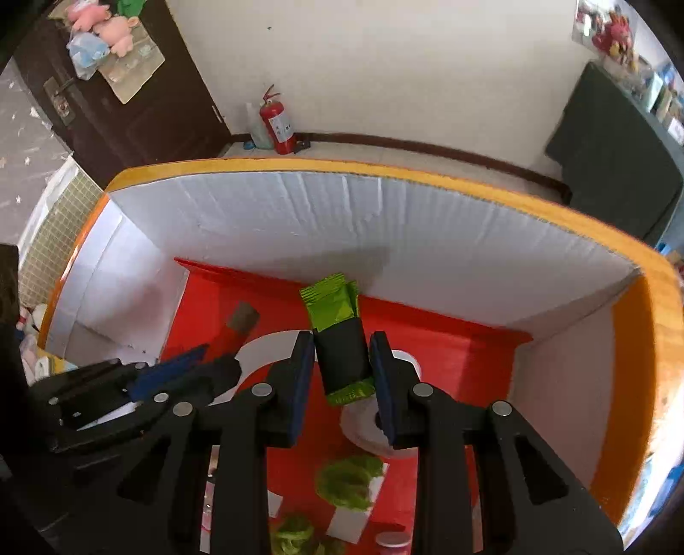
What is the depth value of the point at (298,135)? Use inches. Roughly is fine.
Approx. 53 in
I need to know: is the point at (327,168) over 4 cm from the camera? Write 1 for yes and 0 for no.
1
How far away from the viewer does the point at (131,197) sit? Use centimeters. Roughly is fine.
Approx. 12 cm
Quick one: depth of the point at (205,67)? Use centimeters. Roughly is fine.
Approx. 96 cm
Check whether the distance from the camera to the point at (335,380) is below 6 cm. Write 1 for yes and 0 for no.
0
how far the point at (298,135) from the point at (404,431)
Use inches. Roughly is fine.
Approx. 60 in
